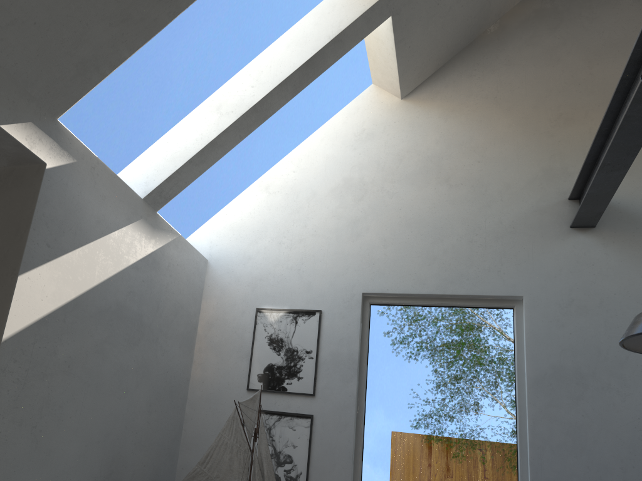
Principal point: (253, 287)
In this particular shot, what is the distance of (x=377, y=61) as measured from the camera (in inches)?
153

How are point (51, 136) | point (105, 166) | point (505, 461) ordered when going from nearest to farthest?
point (51, 136), point (105, 166), point (505, 461)

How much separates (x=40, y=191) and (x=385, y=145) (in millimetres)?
2537

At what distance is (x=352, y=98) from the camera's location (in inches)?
456

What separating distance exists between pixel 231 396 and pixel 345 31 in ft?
7.95

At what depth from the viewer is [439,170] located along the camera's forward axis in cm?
380

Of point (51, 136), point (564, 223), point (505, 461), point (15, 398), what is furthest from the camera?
point (564, 223)

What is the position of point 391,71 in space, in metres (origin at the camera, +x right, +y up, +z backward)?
(0.99, 1.52, -3.85)

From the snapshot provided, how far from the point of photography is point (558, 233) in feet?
11.2

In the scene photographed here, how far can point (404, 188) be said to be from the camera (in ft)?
12.6

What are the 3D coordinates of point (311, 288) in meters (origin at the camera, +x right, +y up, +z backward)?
(0.41, -0.01, -3.82)

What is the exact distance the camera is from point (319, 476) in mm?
3404

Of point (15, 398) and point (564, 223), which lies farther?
point (564, 223)

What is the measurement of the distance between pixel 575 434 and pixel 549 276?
3.07 feet

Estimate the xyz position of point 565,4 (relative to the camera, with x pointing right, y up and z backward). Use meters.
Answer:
(2.24, 2.01, -3.90)

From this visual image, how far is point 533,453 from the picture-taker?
3081 mm

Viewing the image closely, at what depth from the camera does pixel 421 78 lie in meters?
4.02

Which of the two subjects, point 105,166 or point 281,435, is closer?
point 105,166

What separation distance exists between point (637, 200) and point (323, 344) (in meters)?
2.11

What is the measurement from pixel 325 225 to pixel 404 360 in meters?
1.09

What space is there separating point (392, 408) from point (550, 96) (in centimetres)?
238

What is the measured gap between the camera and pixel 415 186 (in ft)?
12.5

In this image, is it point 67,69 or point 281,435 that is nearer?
point 67,69
